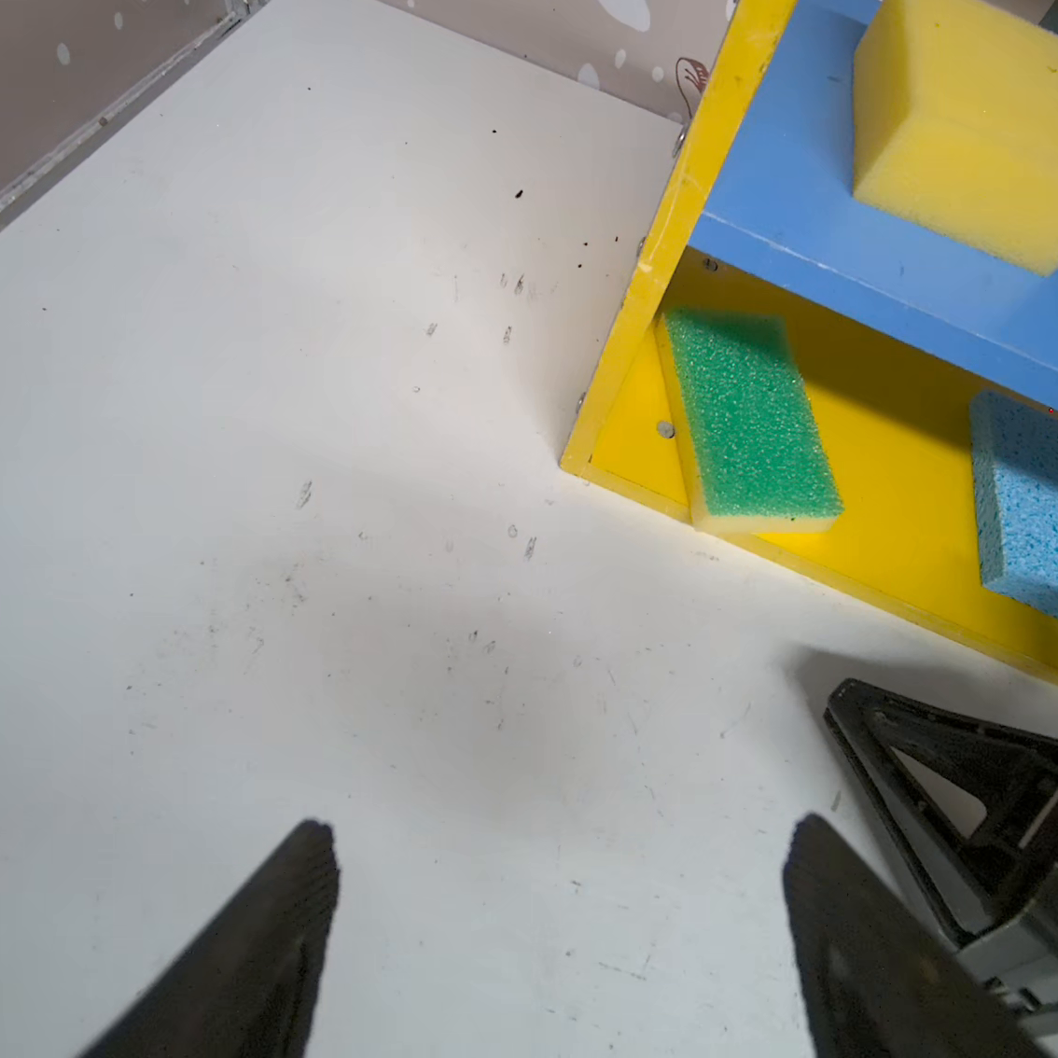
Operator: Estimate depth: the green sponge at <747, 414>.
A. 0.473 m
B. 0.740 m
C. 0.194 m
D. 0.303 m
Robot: D
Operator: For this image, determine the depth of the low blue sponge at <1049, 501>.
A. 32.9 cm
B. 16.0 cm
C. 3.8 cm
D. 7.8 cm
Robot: A
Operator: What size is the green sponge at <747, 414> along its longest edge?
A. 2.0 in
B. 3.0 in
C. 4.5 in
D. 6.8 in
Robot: C
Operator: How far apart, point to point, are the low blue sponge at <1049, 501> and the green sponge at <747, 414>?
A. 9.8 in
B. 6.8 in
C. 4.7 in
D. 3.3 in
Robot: B
